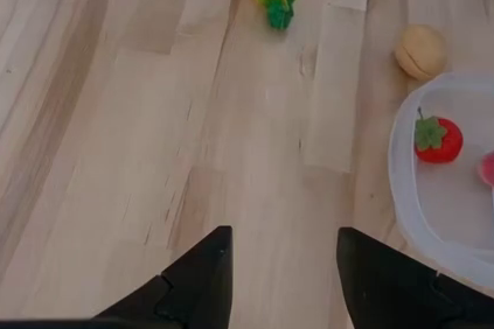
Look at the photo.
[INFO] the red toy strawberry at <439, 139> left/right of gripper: Right
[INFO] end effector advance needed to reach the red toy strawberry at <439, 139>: 0.209 m
